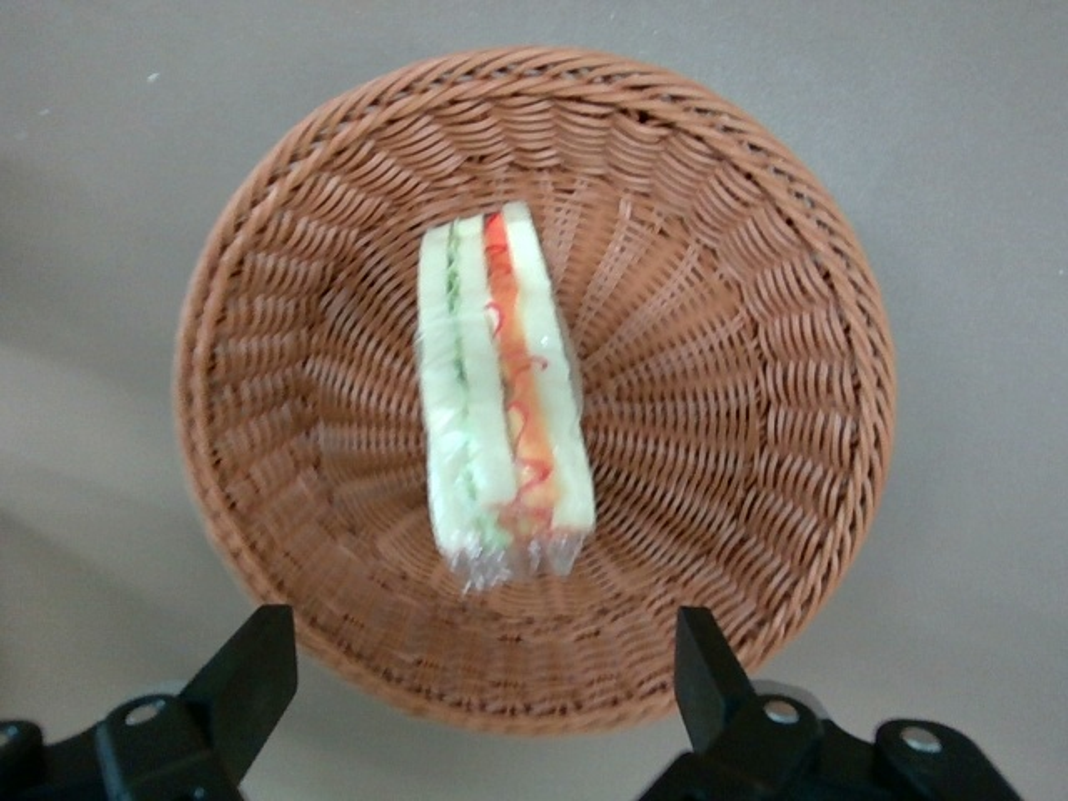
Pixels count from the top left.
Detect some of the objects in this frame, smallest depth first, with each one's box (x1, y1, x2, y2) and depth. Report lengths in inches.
- wrapped sandwich: [417, 202, 596, 589]; 7.8 in
- brown wicker basket: [177, 48, 894, 734]; 11.3 in

